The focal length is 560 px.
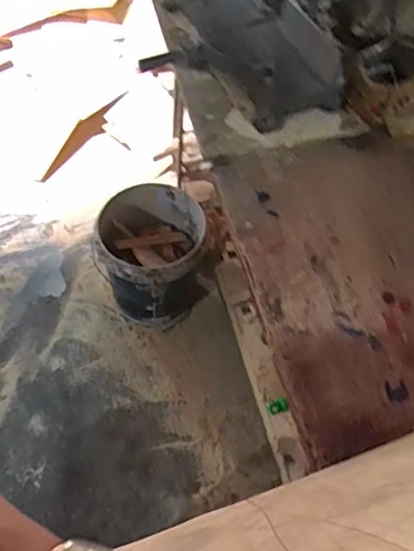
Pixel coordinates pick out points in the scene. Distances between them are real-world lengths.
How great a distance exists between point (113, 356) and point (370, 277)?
0.891 m

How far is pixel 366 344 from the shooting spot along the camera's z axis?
2.635 ft

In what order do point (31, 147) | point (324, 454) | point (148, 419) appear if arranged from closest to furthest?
point (324, 454) < point (148, 419) < point (31, 147)

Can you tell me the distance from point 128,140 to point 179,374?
2.796ft

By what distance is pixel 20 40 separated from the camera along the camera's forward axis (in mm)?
2081

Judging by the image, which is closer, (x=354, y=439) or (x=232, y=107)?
(x=354, y=439)

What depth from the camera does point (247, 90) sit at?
1.023 metres

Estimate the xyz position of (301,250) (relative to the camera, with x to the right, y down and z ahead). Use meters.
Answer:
(0.143, -0.037, 0.879)

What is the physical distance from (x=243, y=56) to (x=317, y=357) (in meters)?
0.571

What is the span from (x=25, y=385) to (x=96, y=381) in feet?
0.660

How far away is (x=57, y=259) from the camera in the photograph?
1734 mm

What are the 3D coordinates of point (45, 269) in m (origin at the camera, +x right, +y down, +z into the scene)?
(-0.505, -0.017, 1.715)

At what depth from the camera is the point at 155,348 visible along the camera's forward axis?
5.160 ft

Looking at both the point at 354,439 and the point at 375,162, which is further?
the point at 375,162

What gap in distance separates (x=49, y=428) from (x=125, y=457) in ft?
0.724

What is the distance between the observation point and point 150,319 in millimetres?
1628

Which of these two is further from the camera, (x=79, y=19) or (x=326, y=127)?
(x=79, y=19)

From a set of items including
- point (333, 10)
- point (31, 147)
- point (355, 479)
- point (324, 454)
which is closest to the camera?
point (355, 479)

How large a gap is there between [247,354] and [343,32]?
0.720m

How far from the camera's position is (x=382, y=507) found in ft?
1.599

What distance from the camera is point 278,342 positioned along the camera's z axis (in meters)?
0.791

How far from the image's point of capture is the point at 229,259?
1.470m

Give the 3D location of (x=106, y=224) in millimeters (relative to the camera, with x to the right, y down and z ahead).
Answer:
(-280, -139, 1530)
